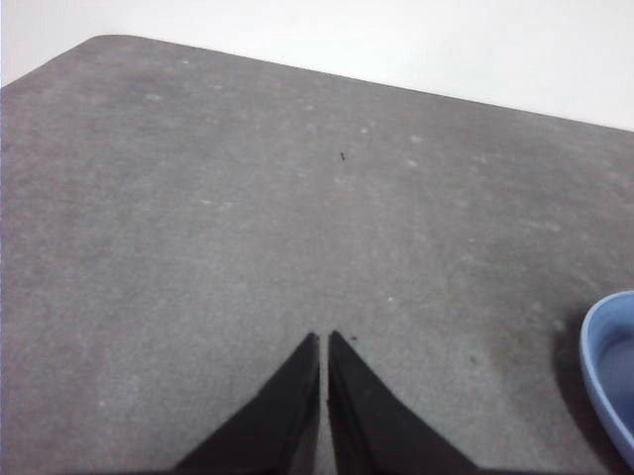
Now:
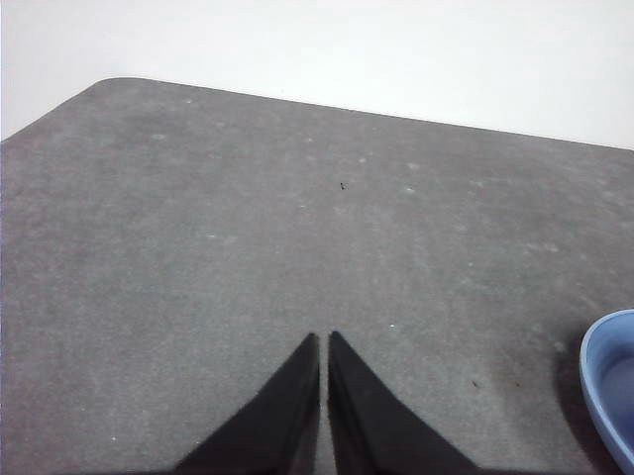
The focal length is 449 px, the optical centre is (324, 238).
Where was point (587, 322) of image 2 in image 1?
[587, 302]
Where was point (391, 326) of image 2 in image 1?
[389, 299]
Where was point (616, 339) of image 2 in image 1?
[616, 321]
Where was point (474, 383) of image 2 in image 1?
[471, 359]
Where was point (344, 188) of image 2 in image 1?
[344, 158]
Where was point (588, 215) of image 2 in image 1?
[591, 195]
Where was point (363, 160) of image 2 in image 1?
[364, 131]
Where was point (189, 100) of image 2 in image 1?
[186, 61]
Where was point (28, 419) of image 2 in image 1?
[12, 381]
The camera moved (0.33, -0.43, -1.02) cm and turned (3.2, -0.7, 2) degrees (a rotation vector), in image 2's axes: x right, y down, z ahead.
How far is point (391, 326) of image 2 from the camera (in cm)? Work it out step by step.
Same point in image 1: (389, 299)
Lens distortion: small
Corrected for the turn = (389, 299) rotated by (-3.2, 0.7, -2) degrees = (398, 322)
Shift in x = 398 - 391 = 7 px, too small to triangulate
Depth by eye ≈ 30.8 cm
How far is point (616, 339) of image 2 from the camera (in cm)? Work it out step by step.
Same point in image 1: (616, 321)
Lens distortion: small
Corrected for the turn = (616, 321) rotated by (-3.2, 0.7, -2) degrees = (631, 337)
Shift in x = 631 - 616 = 15 px
Pixels from centre = 631 - 324 = 307 px
Depth = (focal length * move right - pixels from centre * move ahead) / shift = (449 * 0.33 - 307 * (-1.02)) / 15 = (148.17 - (-313.14)) / 15 = 461.31 / 15 = 30.8 cm
